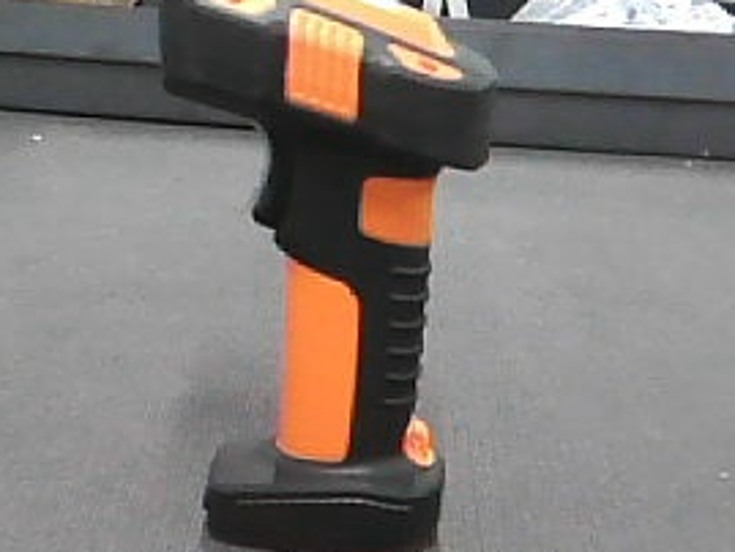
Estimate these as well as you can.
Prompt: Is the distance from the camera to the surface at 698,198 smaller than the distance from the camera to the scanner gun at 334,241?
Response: Nope

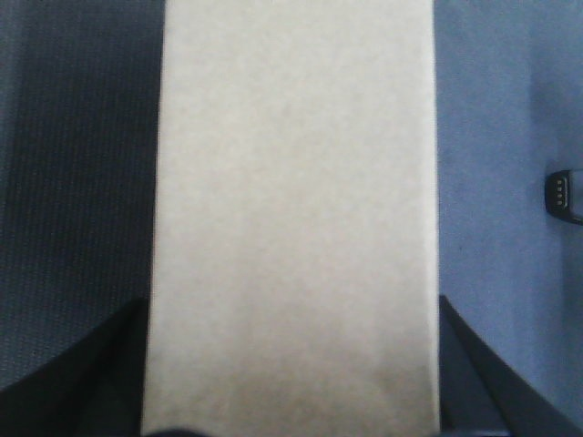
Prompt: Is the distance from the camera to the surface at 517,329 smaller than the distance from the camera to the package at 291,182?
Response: Nope

